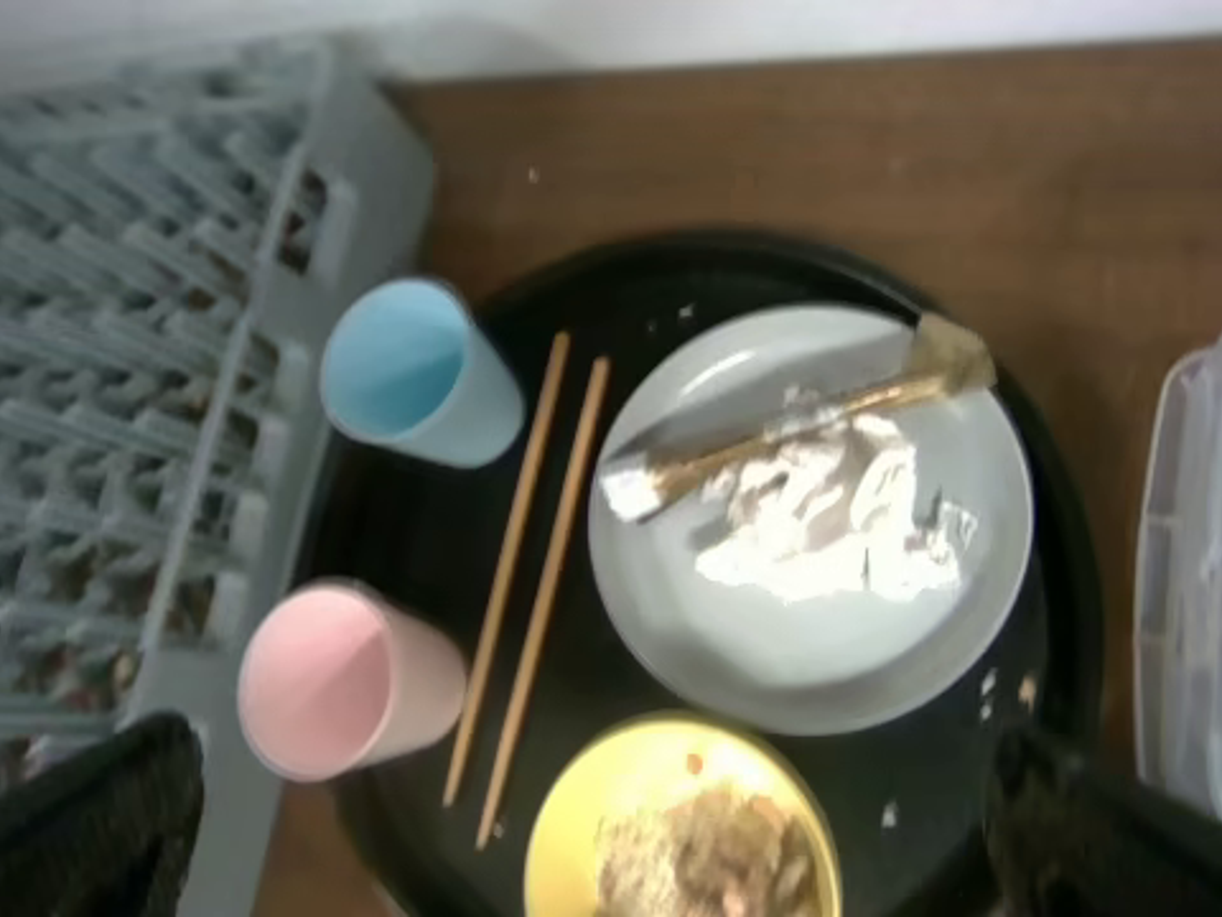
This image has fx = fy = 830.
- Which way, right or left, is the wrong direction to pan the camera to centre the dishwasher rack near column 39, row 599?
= right
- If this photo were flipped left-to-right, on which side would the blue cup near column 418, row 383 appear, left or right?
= right
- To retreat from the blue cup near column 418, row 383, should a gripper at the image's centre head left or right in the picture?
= right
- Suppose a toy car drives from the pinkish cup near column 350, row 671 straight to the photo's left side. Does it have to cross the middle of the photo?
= no
